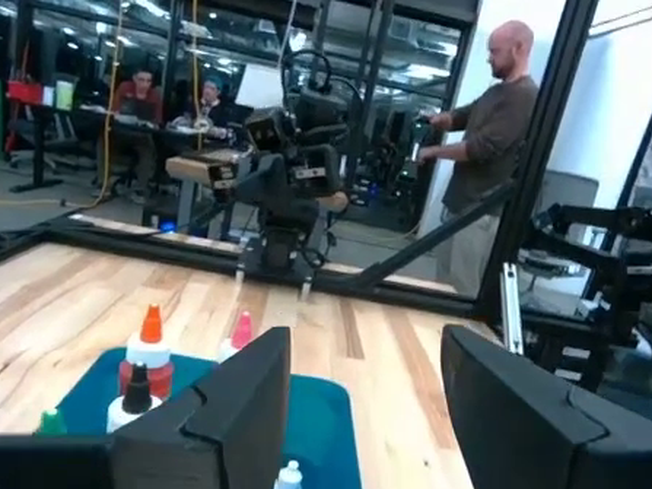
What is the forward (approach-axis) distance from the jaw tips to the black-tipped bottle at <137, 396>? It's 107 millimetres.
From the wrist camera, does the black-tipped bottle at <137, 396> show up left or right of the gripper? For the black-tipped bottle at <137, 396>, it's left.
